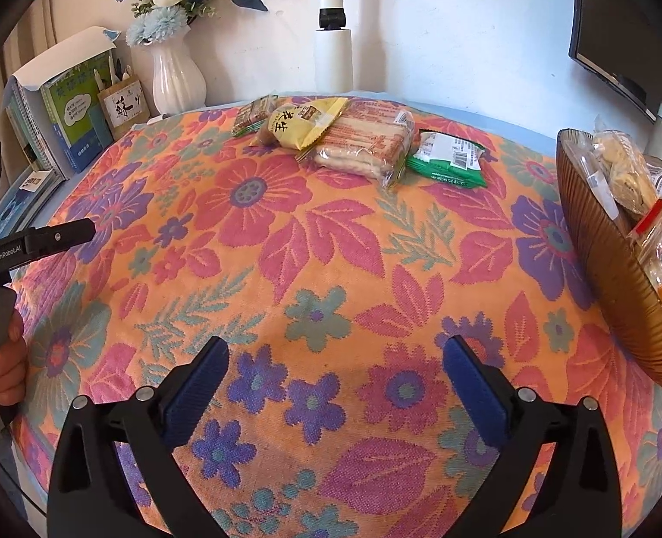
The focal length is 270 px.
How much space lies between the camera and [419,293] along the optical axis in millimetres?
135

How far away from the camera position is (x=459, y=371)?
0.301ft

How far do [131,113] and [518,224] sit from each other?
60.5 cm

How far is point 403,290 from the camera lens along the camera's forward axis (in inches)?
5.38

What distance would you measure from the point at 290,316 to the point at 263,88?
40.3cm

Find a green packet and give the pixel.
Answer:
(450, 161)

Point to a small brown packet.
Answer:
(252,114)

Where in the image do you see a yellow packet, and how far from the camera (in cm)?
(305, 120), 18.8 cm

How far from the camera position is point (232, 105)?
0.978 feet

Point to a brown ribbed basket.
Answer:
[605,256]

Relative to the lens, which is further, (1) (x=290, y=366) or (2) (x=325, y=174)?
(2) (x=325, y=174)

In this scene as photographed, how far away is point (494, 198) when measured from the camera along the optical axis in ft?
0.589

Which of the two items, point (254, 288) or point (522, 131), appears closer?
point (254, 288)

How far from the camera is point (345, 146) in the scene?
181mm

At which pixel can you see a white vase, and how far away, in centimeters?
(176, 77), 27.5 centimeters

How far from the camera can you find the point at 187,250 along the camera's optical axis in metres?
0.160

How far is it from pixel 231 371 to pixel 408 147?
0.628ft

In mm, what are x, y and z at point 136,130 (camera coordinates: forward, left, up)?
(312, 330, 231)

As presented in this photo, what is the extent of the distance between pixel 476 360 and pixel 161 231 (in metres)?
0.214

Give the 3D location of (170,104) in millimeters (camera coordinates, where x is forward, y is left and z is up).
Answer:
(301, 253, 256)

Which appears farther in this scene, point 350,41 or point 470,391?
point 350,41

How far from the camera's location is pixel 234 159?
0.225 meters
